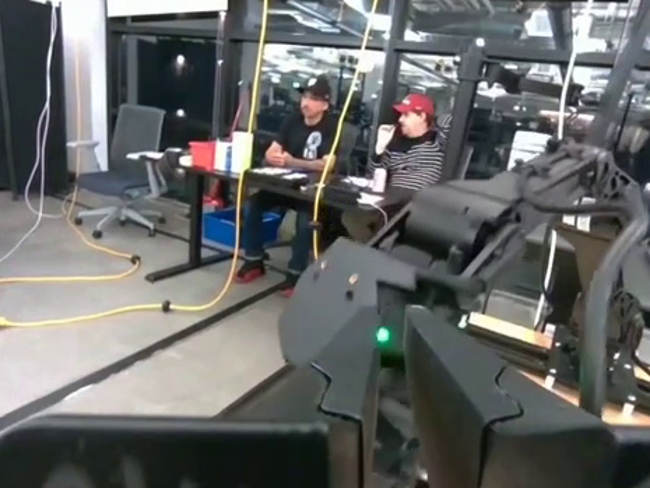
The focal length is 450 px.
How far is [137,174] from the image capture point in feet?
12.904

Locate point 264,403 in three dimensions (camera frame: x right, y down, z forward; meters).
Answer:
(-0.008, 0.022, 0.062)

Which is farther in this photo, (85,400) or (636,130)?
(636,130)

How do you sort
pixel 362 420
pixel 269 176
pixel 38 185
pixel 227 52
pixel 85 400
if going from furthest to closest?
pixel 38 185, pixel 227 52, pixel 269 176, pixel 85 400, pixel 362 420

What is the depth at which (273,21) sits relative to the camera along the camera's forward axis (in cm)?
416.4

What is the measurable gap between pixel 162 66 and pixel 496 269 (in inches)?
196.22

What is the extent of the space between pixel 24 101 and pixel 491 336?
4.928 meters

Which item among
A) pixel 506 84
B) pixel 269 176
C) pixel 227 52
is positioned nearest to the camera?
pixel 506 84

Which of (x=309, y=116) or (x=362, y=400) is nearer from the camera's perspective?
(x=362, y=400)

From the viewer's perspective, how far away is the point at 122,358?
2.201m

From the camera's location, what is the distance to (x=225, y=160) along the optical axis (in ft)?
8.785

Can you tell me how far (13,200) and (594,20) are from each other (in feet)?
17.689

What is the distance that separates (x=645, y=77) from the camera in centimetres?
333.8

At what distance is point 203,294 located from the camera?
3019 millimetres

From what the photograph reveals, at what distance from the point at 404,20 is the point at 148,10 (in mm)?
2583

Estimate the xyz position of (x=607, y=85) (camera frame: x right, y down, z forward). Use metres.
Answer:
(2.090, -1.169, 3.274)

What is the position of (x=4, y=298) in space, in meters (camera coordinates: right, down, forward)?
(-1.850, 0.316, 2.642)

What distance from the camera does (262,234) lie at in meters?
3.517

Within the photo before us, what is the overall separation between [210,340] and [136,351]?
0.374 meters

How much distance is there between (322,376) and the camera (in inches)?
2.74

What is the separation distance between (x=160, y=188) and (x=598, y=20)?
365.4 cm

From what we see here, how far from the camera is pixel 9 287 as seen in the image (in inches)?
108.88
